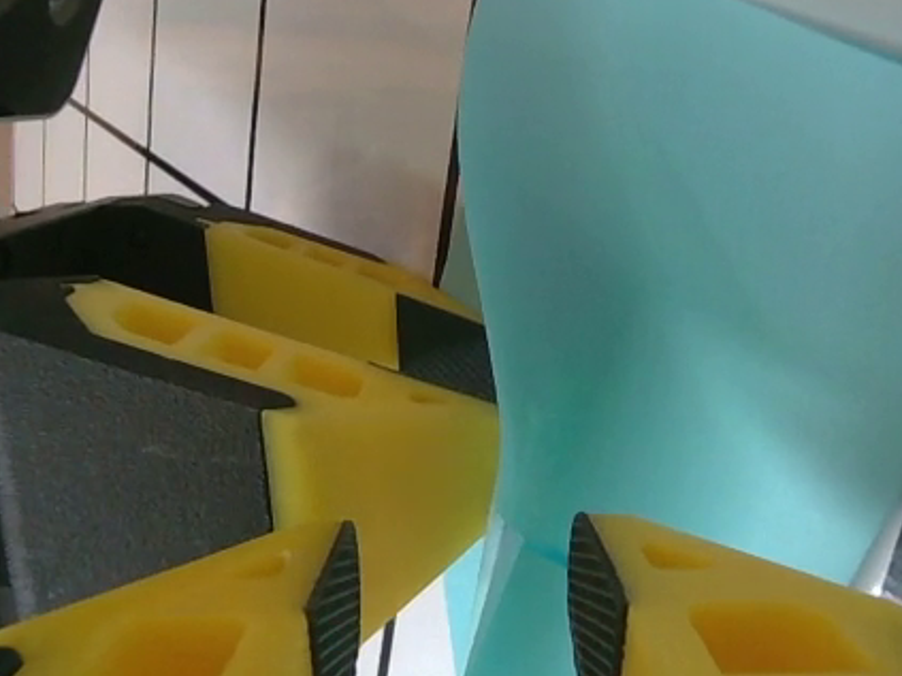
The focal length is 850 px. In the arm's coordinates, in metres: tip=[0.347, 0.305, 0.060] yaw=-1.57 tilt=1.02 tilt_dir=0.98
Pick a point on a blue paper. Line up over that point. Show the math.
Blue paper: at (758, 231)
Where the gripper would land: (726, 492)
Gap right in the image ≈ 0.007 m
Gap up in the image ≈ 0.037 m
Image right, in the arm's axes = (cos(yaw), sin(yaw)) = (cos(-1.57), sin(-1.57)) = (0.001, -1.000)
Image up, in the arm's axes = (-sin(yaw), cos(yaw)) = (1.000, 0.001)
Move = gap right × image right + gap up × image up = 0.007 × (0.001, -1.000) + 0.037 × (1.000, 0.001) = (0.037, -0.007) m
New position = tip + move = (0.347, 0.305) + (0.037, -0.007) = (0.384, 0.298) m
Distance to move = √(0.037² + (-0.007)²) = 0.038 m
Lined up before the move (within 0.02 m)? 0.038 ≥ 0.02, so no
